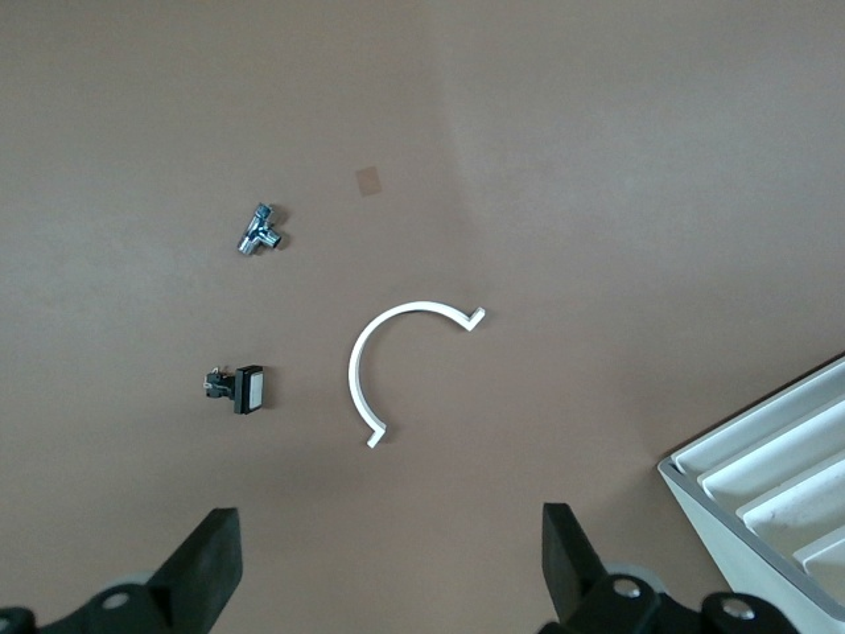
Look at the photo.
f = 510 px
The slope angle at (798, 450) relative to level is 8 deg.
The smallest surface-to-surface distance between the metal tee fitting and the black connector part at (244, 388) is 123 millimetres.
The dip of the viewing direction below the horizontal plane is 85 deg.
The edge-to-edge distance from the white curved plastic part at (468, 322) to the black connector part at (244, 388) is 99 millimetres.
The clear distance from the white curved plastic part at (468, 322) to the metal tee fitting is 133 millimetres.
